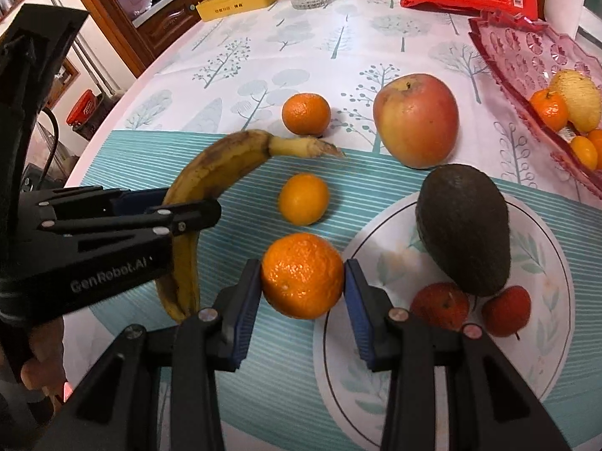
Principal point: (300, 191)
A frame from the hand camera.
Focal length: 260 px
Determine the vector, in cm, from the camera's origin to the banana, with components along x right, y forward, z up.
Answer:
(-4.1, 15.5, 2.7)
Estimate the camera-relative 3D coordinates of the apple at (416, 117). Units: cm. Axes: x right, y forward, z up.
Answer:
(7.2, 14.5, 5.1)
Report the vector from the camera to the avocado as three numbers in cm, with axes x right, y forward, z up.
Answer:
(8.2, 11.5, -0.6)
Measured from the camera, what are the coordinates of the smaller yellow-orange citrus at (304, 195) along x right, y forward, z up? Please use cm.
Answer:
(0.2, 16.0, 0.2)
